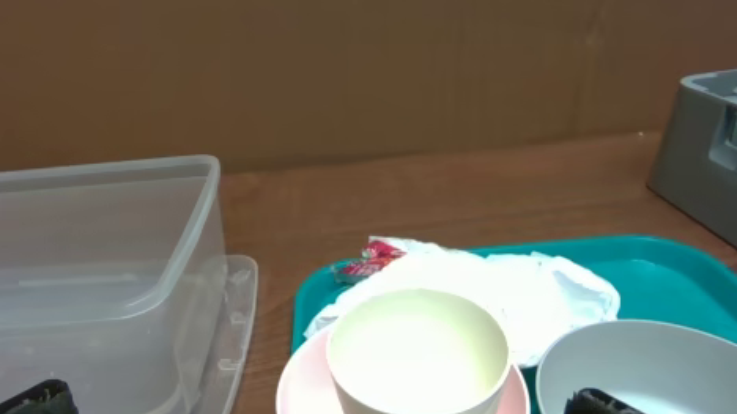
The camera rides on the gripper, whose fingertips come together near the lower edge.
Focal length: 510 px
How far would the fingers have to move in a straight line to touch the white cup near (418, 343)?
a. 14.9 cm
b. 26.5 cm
a. 14.9 cm
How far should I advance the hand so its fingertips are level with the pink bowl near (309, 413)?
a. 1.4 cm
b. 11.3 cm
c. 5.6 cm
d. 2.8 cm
b. 11.3 cm
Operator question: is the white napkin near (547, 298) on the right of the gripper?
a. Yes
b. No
a. Yes
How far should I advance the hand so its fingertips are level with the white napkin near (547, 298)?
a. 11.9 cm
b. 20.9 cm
b. 20.9 cm
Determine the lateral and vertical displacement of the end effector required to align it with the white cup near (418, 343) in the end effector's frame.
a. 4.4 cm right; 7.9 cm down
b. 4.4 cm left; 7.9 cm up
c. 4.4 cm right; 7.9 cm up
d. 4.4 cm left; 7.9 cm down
a. 4.4 cm right; 7.9 cm down
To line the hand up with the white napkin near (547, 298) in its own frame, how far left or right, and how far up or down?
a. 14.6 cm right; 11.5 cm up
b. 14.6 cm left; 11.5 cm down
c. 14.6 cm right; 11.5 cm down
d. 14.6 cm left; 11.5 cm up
c. 14.6 cm right; 11.5 cm down
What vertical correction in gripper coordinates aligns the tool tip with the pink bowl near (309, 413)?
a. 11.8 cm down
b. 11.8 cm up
a. 11.8 cm down
